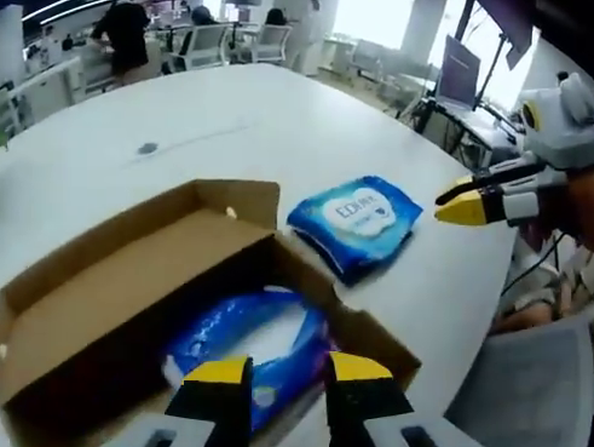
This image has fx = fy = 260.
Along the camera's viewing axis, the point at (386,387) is 3.0 inches out.
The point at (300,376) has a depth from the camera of 6.2 inches.
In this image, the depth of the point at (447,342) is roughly 9.8 inches.
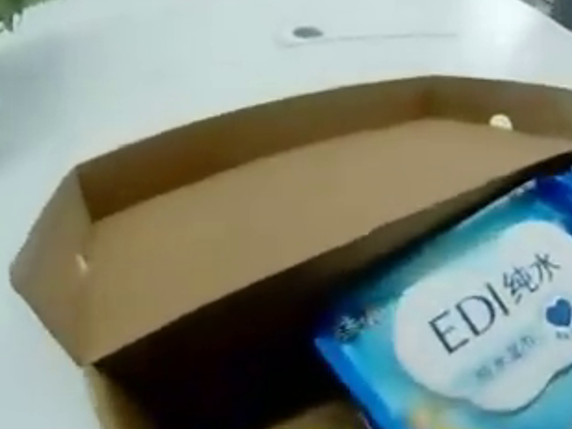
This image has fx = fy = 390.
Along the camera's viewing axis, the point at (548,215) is 6.8 inches out.
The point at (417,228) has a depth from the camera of 6.5 inches.
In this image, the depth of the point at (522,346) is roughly 5.4 inches.
